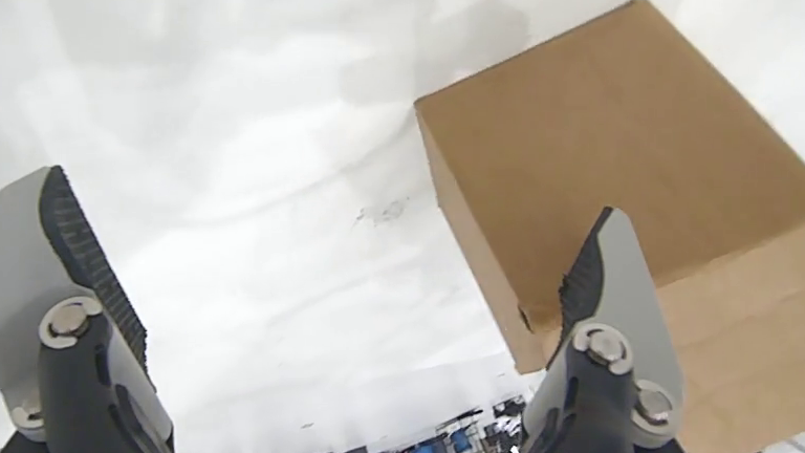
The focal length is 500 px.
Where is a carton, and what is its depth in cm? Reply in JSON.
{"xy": [625, 162], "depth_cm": 13.3}
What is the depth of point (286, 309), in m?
0.276
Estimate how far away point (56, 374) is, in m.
0.071
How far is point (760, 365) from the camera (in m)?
0.137
